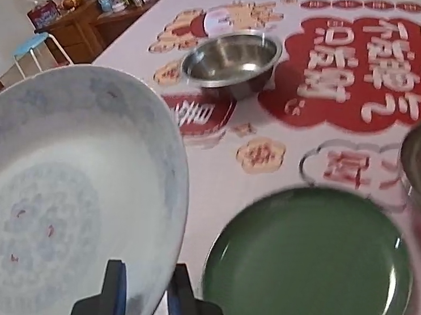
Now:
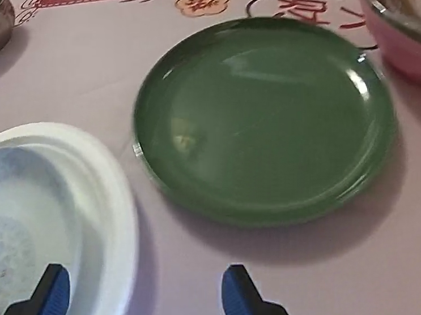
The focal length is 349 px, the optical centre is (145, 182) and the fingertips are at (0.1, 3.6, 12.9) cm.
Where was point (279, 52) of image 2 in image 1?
[324, 227]
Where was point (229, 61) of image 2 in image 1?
[282, 236]
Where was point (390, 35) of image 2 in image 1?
[417, 217]
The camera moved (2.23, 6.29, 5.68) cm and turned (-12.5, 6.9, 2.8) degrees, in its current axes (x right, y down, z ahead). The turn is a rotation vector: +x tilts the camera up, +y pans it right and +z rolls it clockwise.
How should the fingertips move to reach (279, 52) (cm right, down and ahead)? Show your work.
In image 1: (324, 227)
Lens distortion: too large to triangulate
Estimated depth: about 23.4 cm
Right of the camera: about 10.0 cm
Down from the camera: about -9.8 cm
From the fingertips = (right, down, depth) - fingertips = (10.0, -9.8, 23.4) - (0.1, 3.6, 12.9) = (9.9, -13.4, 10.5) cm
If I closed now, would that point be between the fingertips? no
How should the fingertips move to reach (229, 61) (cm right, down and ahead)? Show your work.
In image 1: (282, 236)
Lens distortion: too large to triangulate
Estimated depth: about 24.8 cm
Right of the camera: about 6.3 cm
Down from the camera: about -9.2 cm
From the fingertips = (right, down, depth) - fingertips = (6.3, -9.2, 24.8) - (0.1, 3.6, 12.9) = (6.2, -12.8, 11.9) cm
If I closed now, would that point be between the fingertips? no
